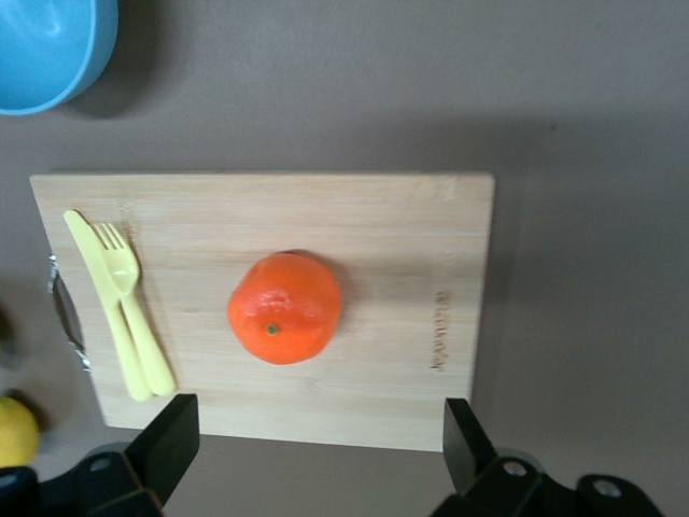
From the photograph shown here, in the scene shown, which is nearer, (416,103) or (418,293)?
(416,103)

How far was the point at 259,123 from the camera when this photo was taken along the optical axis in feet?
0.94

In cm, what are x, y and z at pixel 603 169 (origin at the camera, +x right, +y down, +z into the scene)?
(16.9, -6.2, 27.4)

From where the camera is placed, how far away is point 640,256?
0.29m

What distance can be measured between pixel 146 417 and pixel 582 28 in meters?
0.45

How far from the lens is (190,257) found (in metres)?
0.32

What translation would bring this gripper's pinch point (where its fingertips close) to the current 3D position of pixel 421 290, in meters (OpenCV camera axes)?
(0.064, -0.042, 0.141)

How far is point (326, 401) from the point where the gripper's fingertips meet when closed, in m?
0.20

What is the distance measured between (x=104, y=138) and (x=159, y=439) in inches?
10.23

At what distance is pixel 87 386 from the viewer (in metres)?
0.39

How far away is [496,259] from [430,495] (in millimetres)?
250

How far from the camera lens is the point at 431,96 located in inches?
10.55

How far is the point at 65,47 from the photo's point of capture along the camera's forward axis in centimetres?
26.5

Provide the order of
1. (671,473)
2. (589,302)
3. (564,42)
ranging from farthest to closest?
(671,473) → (589,302) → (564,42)

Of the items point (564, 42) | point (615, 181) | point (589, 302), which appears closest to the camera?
point (564, 42)

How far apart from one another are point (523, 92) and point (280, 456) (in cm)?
37.1

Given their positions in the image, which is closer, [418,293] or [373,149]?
[373,149]

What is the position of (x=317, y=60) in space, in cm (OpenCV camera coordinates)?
(-2.0, -13.0, 26.7)

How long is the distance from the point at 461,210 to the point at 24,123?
0.32 meters

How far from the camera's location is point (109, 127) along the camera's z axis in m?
0.30

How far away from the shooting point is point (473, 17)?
9.81 inches

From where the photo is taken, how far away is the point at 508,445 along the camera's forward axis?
14.52 inches

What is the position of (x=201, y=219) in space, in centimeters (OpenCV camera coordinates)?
(-10.6, -3.2, 30.2)

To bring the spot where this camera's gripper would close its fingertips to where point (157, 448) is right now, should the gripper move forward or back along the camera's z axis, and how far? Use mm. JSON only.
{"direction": "back", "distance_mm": 47}

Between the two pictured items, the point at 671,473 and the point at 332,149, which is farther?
the point at 671,473

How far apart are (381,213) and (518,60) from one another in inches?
4.98

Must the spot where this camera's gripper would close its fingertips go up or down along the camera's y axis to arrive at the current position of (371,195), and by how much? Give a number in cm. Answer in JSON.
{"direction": "up", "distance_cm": 10.8}
